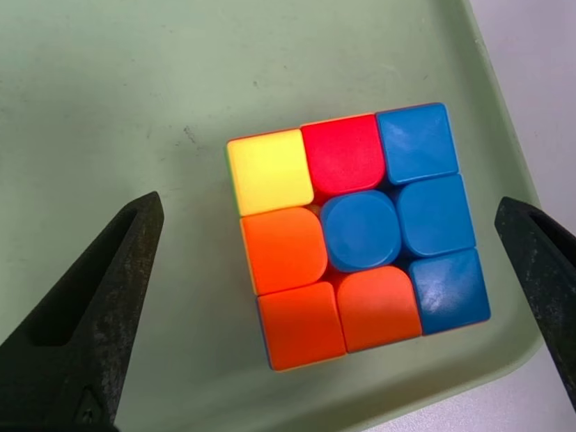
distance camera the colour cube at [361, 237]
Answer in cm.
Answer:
11
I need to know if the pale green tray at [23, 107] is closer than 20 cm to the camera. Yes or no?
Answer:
Yes.
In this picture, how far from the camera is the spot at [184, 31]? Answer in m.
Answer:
0.16
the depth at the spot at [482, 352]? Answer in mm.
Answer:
163
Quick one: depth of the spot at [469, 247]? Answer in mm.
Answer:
109
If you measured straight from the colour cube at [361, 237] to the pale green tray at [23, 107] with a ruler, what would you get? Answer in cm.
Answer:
13
